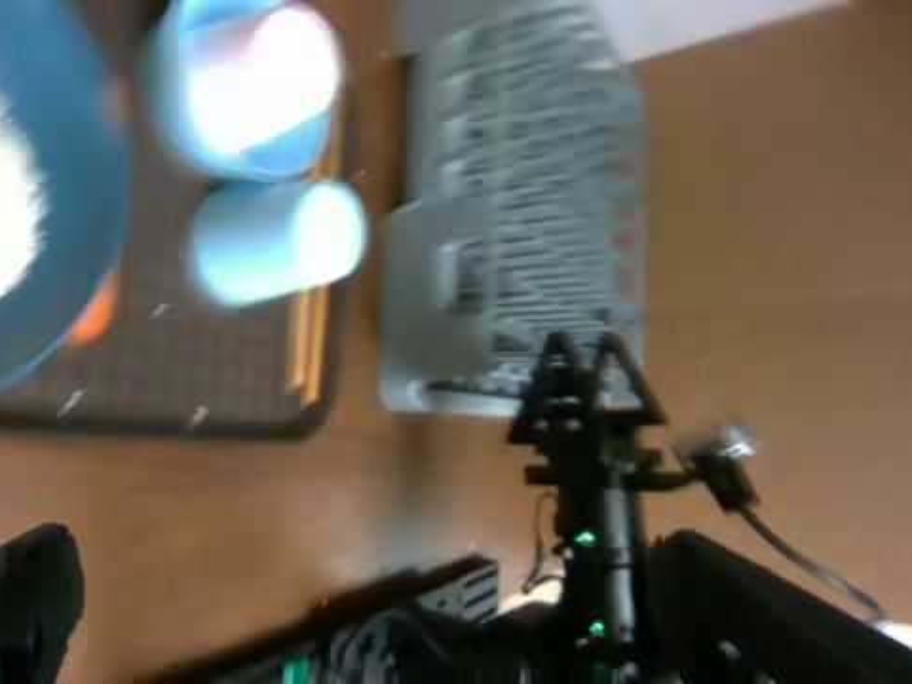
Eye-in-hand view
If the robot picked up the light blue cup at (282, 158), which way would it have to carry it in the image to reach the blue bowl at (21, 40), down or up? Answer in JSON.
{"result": "up"}

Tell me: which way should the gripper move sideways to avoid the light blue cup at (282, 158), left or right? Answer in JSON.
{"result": "right"}

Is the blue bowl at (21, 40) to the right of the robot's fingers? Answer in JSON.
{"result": false}

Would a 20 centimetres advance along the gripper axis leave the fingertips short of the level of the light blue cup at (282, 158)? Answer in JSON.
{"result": true}

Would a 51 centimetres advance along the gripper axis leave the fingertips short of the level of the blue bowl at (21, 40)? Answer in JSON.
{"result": false}

